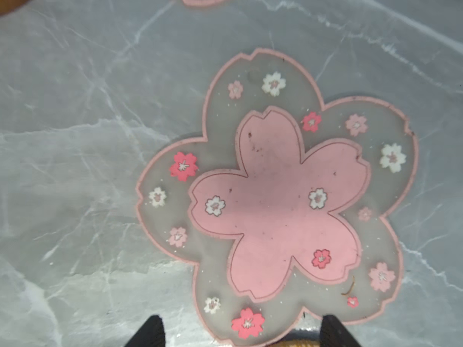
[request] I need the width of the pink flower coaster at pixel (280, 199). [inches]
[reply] 6.1 inches
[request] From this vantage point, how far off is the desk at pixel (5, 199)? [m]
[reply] 0.143 metres
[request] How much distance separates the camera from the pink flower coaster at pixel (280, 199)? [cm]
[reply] 14.4 centimetres
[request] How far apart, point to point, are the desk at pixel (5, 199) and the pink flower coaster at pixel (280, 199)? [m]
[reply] 0.155 metres
